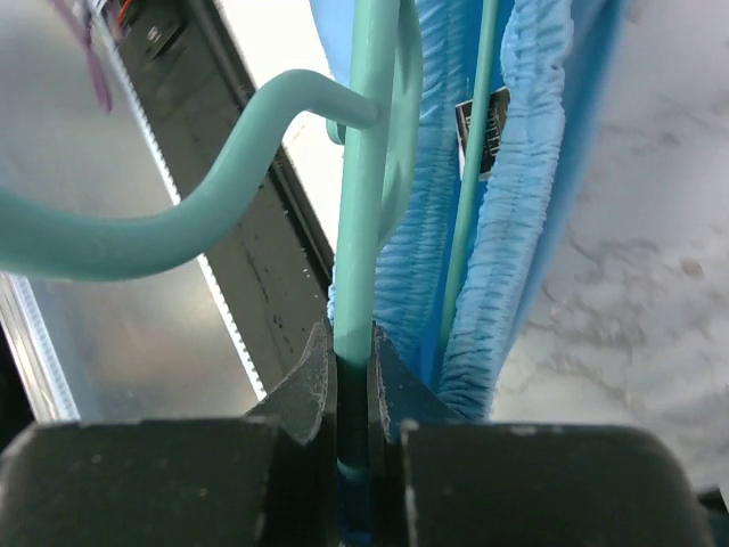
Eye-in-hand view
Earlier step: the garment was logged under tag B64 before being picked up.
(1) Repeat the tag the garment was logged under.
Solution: Tag B64
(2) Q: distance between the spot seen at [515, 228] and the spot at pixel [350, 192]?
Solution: 7.4 cm
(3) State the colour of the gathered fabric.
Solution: The gathered fabric is light blue.
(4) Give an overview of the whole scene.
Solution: A dark gripper at the bottom of the view is closed around a smooth, pale green rod with a curved hook, which looks like part of a hanger. Gathered cloth with a small dark label hangs around it. A marble-patterned surface lies to the right, and a dark strip and a greyish, shiny panel are on the left.
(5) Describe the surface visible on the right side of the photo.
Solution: It is a pale, white surface with grey marble-like veining.
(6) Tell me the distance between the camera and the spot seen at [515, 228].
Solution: 15.6 cm
